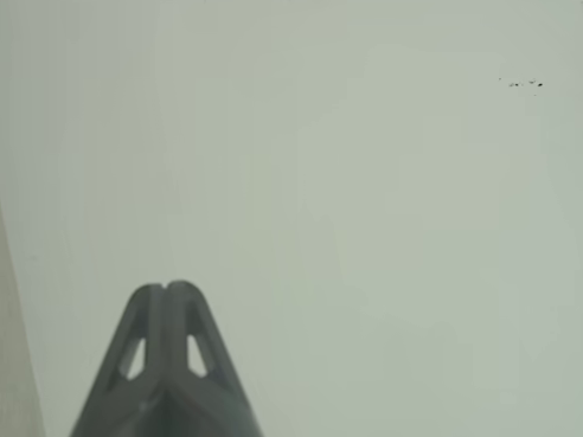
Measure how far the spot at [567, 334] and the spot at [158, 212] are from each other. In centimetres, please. 58.8
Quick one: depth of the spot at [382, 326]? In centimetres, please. 80.8
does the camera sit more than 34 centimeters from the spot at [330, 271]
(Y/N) Y
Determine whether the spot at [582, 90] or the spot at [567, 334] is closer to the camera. spot at [582, 90]
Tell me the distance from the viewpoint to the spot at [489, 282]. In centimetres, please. 80.1
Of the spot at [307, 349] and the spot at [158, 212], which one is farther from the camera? spot at [307, 349]
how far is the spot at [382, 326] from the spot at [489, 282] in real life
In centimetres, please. 14.8
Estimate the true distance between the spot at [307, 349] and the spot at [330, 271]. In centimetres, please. 13.2
